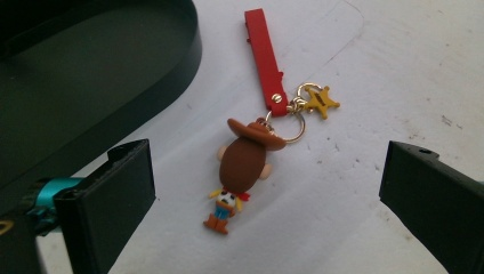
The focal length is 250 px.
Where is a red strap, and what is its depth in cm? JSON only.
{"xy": [259, 40], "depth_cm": 21.0}
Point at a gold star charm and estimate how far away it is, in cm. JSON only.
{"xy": [320, 102], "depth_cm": 19.3}
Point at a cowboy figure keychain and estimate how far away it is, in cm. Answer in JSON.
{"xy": [244, 167], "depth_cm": 15.0}
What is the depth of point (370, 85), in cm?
20.6
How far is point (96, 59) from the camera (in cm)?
21.4
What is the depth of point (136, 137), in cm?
18.5
